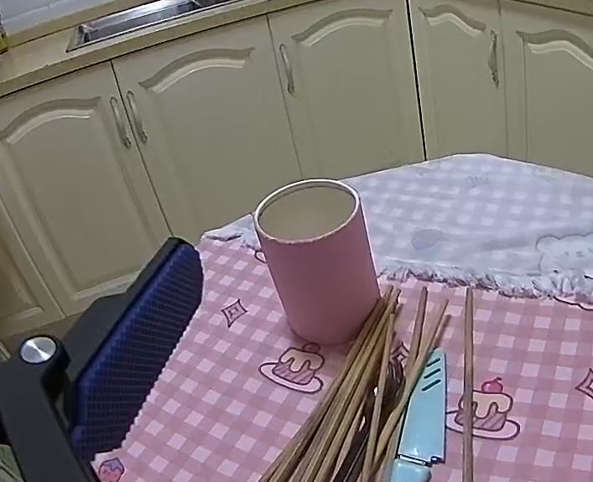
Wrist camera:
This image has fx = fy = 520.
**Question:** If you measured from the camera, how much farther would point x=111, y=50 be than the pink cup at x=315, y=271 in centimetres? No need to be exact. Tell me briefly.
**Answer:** That's about 80 centimetres.

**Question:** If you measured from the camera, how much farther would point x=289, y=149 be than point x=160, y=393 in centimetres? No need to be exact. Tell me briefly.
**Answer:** That's about 107 centimetres.

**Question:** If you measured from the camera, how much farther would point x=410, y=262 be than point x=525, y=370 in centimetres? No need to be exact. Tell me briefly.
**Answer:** That's about 12 centimetres.

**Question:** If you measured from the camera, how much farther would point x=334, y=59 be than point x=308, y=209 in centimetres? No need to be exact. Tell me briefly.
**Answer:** That's about 96 centimetres.

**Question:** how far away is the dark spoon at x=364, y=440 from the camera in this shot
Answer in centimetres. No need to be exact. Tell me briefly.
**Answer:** Its depth is about 34 centimetres.

